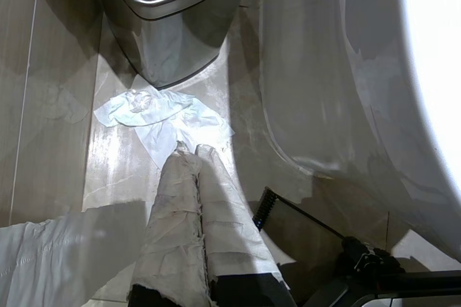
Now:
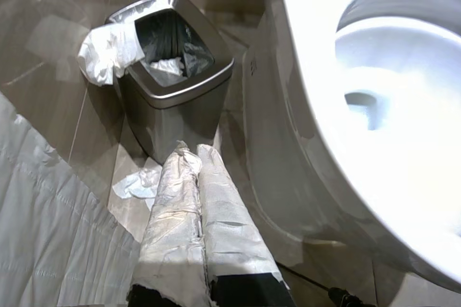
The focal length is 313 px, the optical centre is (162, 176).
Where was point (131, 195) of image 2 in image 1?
[117, 122]
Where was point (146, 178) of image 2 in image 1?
[135, 102]
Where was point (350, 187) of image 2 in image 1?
[447, 188]
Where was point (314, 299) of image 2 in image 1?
[321, 239]
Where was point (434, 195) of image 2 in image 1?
out of view
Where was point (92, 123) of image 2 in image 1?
[55, 38]
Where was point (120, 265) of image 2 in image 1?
[102, 249]
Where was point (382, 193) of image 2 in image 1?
out of view
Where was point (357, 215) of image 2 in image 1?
[440, 220]
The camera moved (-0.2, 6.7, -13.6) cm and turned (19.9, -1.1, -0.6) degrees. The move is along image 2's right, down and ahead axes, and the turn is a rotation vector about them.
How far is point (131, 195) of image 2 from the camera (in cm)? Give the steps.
In image 1: (117, 122)
Lens distortion: small
With the camera's turn undone = (117, 122) rotated by (-19.9, 1.1, 0.6) degrees = (123, 231)
Disparity in y = 231 - 195 = 36 px
Pixels from centre = 231 - 176 = 55 px
Depth = (focal length × move down - pixels from centre × move ahead) / disparity = (313 × 6.7 - 55 × (-13.6)) / 36 = (2097.1 - (-748)) / 36 = 2845.1 / 36 = 79.0 cm
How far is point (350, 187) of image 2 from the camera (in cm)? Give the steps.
In image 1: (447, 188)
Lens distortion: too large to triangulate
Estimated depth ≈ 32.2 cm
